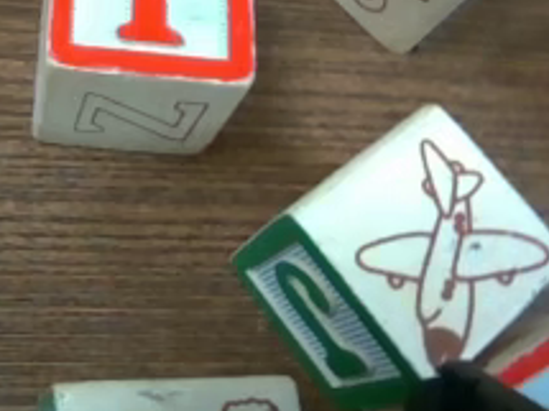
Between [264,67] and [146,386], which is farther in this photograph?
[264,67]

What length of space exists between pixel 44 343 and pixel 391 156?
0.06 metres

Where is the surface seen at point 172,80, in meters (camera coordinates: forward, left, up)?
(0.118, 0.015, 0.018)

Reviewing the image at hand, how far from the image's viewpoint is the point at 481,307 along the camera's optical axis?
12.4 cm

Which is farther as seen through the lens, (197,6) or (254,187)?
(254,187)

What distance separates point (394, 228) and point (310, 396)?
0.114ft

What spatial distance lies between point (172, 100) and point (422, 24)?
5.5 cm

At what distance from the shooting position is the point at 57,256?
13.6 cm

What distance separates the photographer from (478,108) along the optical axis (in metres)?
0.17

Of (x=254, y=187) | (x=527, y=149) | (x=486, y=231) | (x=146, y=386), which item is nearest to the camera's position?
(x=146, y=386)

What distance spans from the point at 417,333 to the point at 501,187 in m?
0.03

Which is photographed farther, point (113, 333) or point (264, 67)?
point (264, 67)

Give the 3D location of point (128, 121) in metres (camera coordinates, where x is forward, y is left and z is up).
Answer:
(0.131, 0.023, 0.013)

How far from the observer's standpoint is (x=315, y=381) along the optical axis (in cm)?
14.2

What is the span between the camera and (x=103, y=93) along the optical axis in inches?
4.76

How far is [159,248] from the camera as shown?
142 mm

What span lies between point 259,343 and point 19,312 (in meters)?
0.04

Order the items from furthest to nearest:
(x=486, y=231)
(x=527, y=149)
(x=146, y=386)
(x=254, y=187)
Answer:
(x=527, y=149) > (x=254, y=187) > (x=486, y=231) > (x=146, y=386)

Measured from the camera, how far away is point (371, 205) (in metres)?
0.12

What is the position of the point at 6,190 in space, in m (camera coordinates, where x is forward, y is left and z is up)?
(0.136, 0.045, 0.002)

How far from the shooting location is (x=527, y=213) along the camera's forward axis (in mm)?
129

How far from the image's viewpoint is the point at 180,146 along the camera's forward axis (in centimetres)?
14.2
